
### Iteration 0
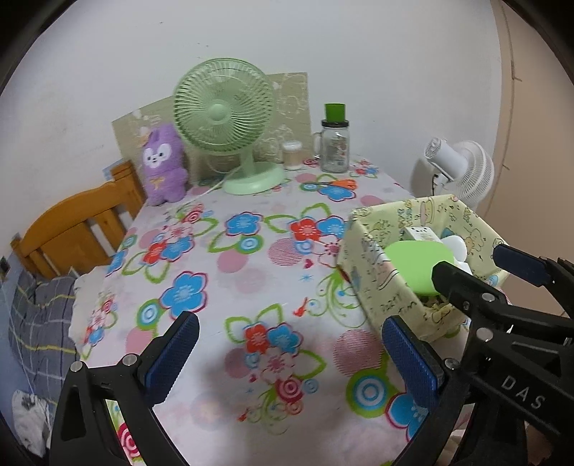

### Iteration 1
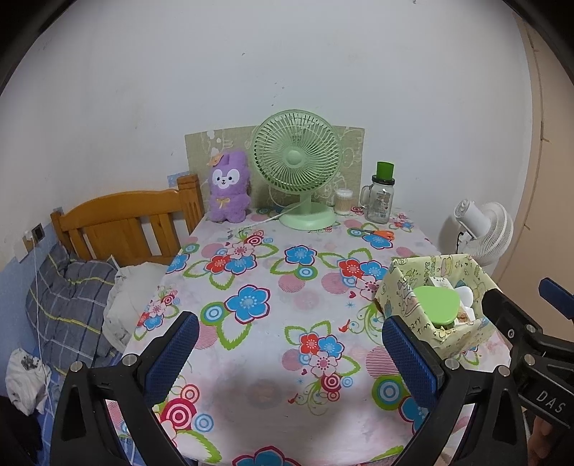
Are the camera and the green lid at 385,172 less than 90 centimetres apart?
yes
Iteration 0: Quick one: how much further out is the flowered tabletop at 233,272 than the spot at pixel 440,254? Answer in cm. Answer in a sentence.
The gap is 12.5 centimetres.
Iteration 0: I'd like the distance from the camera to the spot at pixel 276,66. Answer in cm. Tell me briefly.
Maybe 45.2 centimetres.
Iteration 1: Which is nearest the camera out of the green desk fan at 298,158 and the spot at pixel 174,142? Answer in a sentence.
The green desk fan at 298,158 is the nearer one.
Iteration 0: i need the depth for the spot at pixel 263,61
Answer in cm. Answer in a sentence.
The depth is 43.6 centimetres.
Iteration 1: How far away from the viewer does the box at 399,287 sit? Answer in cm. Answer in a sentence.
It's roughly 29.6 centimetres from the lens.
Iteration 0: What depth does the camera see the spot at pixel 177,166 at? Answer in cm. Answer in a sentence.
It's 50.7 centimetres away.
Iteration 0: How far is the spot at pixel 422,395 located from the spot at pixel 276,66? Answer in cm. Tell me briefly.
69.6 centimetres or so.
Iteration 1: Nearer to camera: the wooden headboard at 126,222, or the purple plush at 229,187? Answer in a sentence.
Pretty sure it's the purple plush.
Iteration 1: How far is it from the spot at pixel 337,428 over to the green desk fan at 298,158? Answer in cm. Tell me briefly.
Somewhere around 50.5 centimetres.
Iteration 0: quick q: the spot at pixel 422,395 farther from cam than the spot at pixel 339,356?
no
